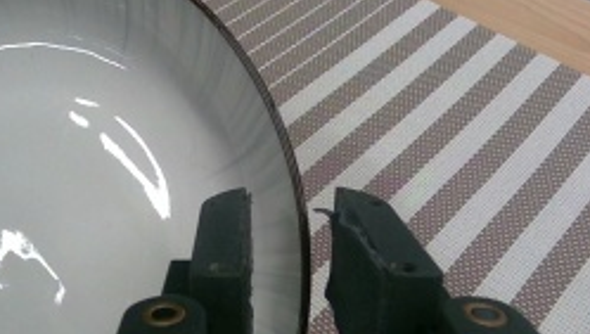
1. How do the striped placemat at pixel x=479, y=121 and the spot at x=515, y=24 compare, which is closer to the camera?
The striped placemat at pixel x=479, y=121
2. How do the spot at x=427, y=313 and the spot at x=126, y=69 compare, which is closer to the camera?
The spot at x=427, y=313
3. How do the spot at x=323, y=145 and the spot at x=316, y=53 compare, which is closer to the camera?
The spot at x=323, y=145
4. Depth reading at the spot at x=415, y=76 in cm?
Approximately 25.6 centimetres
